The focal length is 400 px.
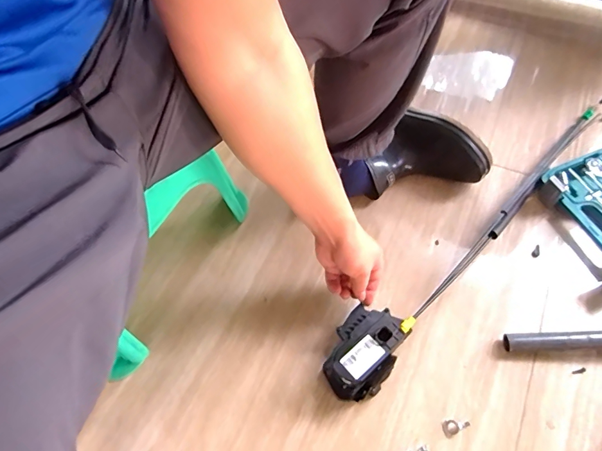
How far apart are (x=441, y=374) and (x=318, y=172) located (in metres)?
0.338

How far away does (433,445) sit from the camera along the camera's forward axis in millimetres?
500

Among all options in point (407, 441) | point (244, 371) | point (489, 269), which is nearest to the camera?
point (407, 441)

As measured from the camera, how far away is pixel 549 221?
26.35 inches

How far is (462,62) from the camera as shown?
1.224m

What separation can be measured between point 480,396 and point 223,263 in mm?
425

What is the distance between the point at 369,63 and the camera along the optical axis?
437 millimetres

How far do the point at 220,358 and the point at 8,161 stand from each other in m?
0.394

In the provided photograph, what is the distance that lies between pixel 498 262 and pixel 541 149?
10.59 inches

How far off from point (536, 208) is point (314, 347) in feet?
1.462

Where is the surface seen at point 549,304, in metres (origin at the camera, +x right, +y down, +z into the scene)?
(0.373, 0.119, 0.588)

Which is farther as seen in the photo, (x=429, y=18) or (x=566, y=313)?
(x=566, y=313)

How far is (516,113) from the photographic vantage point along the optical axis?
0.789 m

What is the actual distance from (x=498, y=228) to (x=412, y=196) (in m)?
0.148

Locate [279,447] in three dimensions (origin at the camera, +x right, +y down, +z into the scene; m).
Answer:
(-0.029, 0.290, 0.513)

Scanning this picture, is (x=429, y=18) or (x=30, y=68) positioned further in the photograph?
(x=429, y=18)

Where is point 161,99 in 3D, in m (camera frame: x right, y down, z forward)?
(-0.125, -0.112, 0.365)

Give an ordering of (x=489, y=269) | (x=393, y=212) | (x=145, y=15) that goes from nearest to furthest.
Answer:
(x=145, y=15) → (x=489, y=269) → (x=393, y=212)

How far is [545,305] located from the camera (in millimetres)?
586

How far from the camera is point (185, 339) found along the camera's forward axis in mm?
599

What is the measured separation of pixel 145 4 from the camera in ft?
1.154

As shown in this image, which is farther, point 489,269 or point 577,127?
point 577,127

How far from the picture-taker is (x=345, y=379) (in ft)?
1.585
